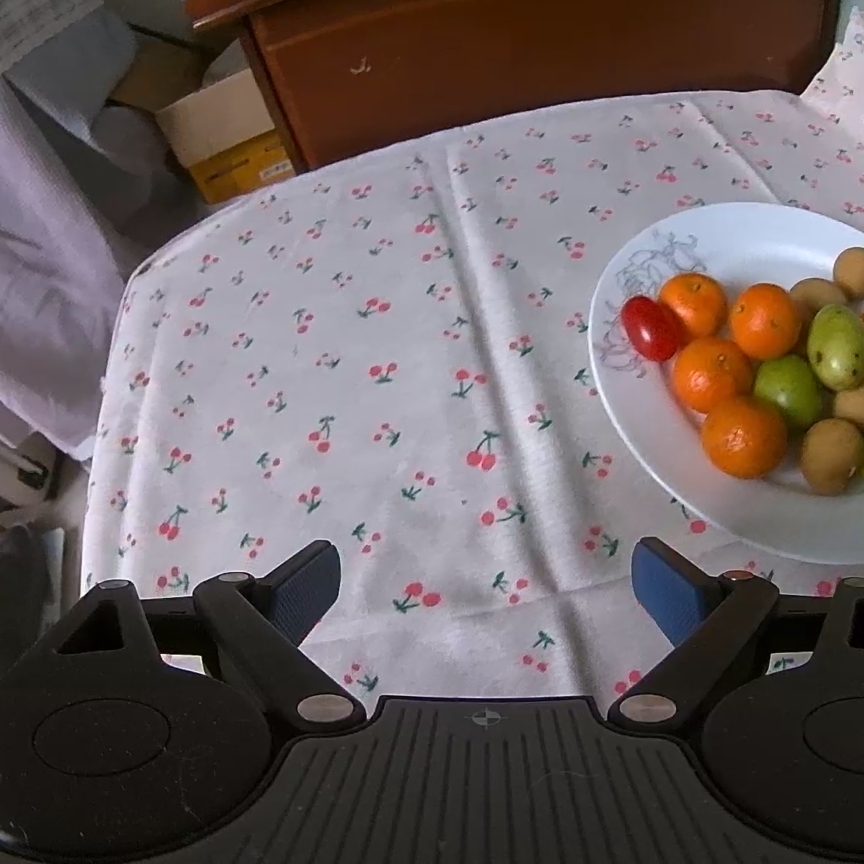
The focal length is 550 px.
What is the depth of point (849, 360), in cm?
17.2
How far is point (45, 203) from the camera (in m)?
0.343
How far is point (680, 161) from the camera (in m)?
0.311
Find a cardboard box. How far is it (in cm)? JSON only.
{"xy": [219, 130], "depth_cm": 42.2}
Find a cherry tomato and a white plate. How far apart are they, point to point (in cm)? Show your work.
Cherry tomato: at (653, 329), depth ≈ 21.3 cm
White plate: at (743, 243), depth ≈ 25.9 cm
Offset in the image plane ≈ 8.8 cm
Depth offset = 25.9 - 21.3 = 4.6 cm
Straight-line distance = √(offset in the image plane² + depth offset²) = √(8.8² + 4.6²) = 9.9 cm
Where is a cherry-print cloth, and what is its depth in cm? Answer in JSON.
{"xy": [358, 360], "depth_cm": 26.3}
